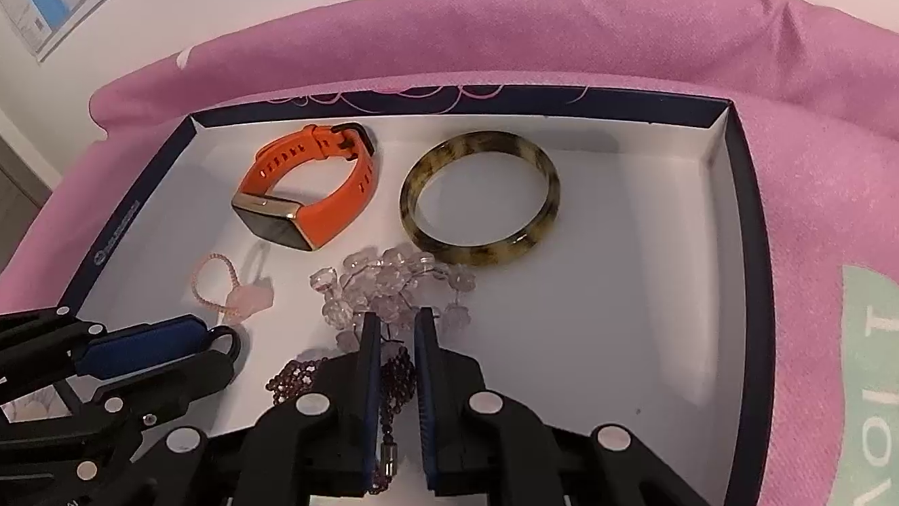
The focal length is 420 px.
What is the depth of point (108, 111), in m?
0.432
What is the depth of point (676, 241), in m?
0.118
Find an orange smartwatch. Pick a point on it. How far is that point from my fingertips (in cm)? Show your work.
Where the fingertips would meet: pixel (397, 336), depth ≈ 12.9 cm
Orange smartwatch: pixel (298, 225), depth ≈ 15.9 cm
Ahead = object depth − fingertip depth = 15.9 − 12.9 = 3.0 cm
Right of the fingertips ≈ -3.8 cm
Down from the fingertips ≈ -3.5 cm
Total distance = √(ahead² + right² + down²) = √(3.0² + (-3.8)² + (-3.5)²) = 6.0 cm
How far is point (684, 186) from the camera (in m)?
0.127
